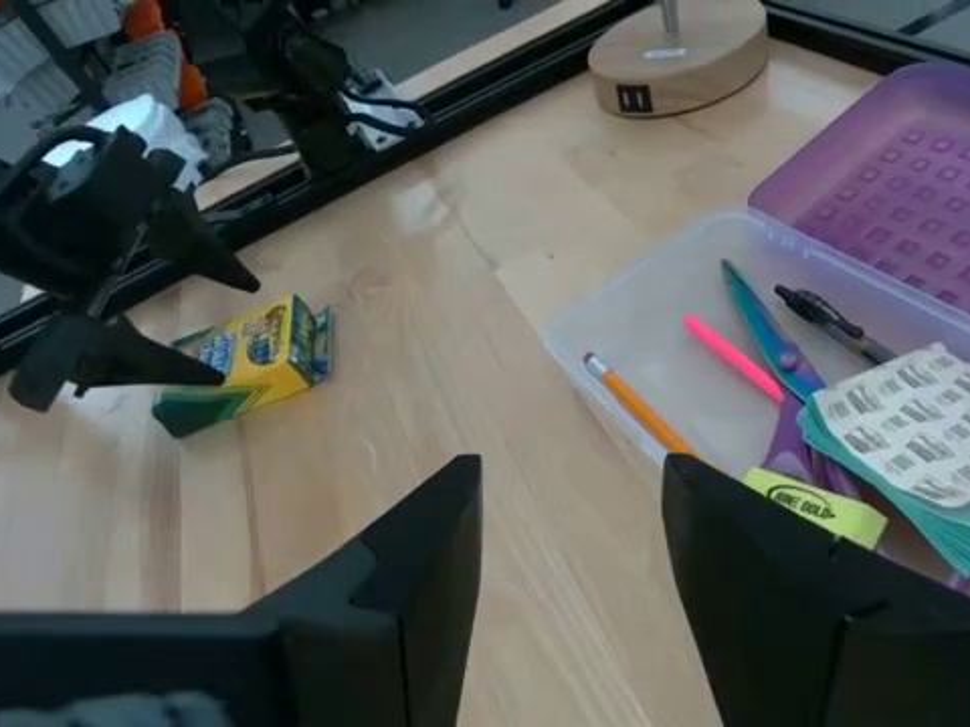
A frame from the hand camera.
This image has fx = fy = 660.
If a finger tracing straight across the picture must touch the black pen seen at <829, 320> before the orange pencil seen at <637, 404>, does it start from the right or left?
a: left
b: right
b
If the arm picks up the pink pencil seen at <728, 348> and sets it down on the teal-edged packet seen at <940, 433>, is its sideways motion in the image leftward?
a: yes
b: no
b
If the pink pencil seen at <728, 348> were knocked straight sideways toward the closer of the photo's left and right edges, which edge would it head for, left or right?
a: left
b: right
b
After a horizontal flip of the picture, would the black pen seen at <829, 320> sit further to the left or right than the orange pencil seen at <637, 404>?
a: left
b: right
a
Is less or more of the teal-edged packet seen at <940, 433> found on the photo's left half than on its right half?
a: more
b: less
b
